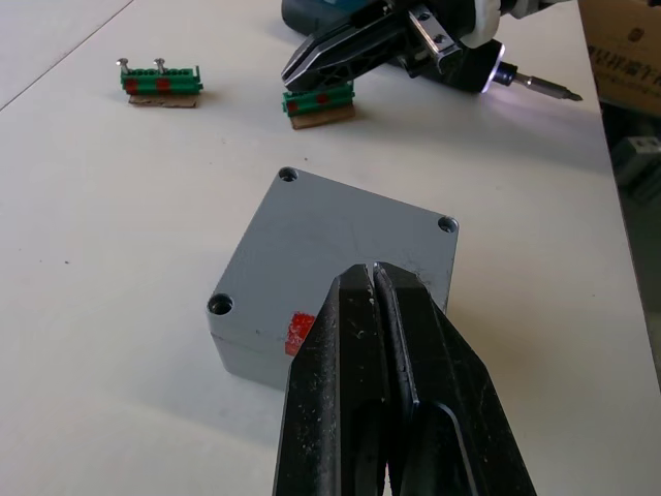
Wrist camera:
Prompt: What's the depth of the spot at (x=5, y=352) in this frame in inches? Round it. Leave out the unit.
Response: 6

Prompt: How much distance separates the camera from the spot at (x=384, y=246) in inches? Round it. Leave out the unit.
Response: 6

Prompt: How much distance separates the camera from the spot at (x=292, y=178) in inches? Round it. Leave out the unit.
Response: 7

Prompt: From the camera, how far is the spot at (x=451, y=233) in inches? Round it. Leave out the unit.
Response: 6

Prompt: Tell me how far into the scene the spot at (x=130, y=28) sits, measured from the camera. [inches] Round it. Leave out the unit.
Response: 11

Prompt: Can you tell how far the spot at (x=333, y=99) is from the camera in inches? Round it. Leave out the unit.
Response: 10

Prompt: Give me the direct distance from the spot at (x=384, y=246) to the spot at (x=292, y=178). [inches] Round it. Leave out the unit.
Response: 2

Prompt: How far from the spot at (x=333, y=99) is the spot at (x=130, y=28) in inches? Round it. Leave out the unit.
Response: 7

